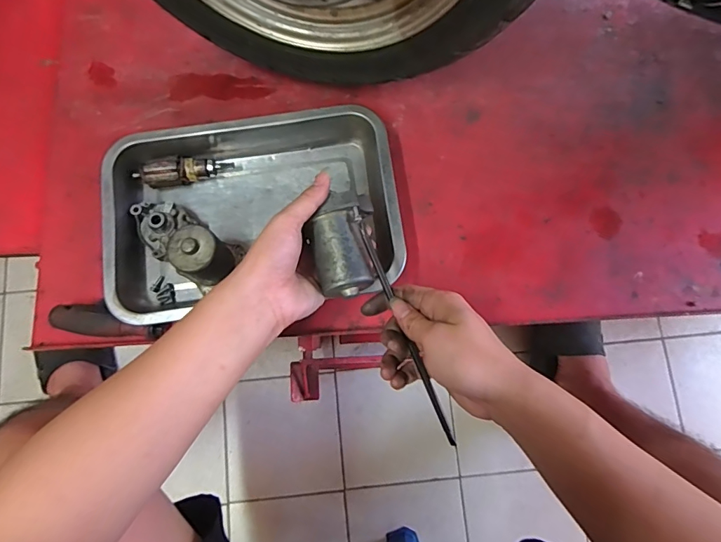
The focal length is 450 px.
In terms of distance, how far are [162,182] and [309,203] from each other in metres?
0.221

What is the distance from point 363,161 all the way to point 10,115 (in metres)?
0.453

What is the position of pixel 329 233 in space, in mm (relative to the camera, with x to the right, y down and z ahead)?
(-27, -34, 403)

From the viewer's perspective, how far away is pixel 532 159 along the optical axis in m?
0.535

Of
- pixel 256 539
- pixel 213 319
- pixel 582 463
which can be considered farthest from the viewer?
pixel 256 539

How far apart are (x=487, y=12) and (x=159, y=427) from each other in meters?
0.432

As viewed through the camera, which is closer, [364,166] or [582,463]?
[582,463]

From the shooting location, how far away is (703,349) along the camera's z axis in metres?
0.812

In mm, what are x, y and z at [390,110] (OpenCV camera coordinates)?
(37, -197, 551)

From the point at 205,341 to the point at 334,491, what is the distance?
1.799 ft

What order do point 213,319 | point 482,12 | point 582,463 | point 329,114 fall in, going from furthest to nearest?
point 329,114 → point 482,12 → point 213,319 → point 582,463

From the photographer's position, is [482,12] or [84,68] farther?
[84,68]

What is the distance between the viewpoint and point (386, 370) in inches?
15.28

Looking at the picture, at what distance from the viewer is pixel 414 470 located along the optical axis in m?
0.778

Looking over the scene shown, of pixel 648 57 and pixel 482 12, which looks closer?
pixel 482 12

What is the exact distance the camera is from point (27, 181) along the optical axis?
53.6 centimetres

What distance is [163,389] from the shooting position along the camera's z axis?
1.054ft

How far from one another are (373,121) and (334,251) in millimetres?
176

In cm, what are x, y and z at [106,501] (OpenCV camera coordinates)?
(-16.8, 15.3, 29.8)

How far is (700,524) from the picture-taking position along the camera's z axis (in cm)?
26.0

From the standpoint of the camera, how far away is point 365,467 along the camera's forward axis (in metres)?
0.782

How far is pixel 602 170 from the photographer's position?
536 millimetres

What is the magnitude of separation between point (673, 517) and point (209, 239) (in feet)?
1.377
